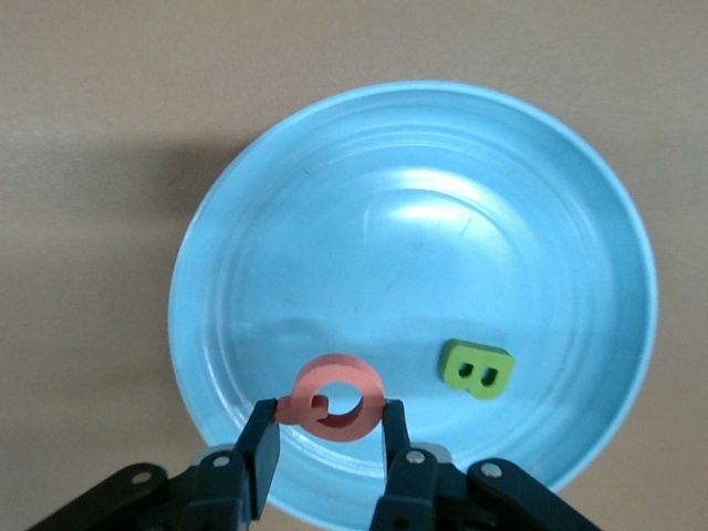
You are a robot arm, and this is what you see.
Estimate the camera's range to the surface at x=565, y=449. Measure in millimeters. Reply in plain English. The camera sees the surface at x=565, y=449 at a depth of 192mm.
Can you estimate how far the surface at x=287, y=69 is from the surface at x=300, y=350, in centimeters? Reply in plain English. The distance of the surface at x=300, y=350 from the surface at x=287, y=69 is about 12.0cm.
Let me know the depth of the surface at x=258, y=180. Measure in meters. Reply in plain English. In this image, the depth of the surface at x=258, y=180 is roughly 0.164m.
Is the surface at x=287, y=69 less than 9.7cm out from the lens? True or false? false
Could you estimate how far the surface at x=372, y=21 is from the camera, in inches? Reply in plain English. The surface at x=372, y=21 lies at roughly 6.7in from the camera.
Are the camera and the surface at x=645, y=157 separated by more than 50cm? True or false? false
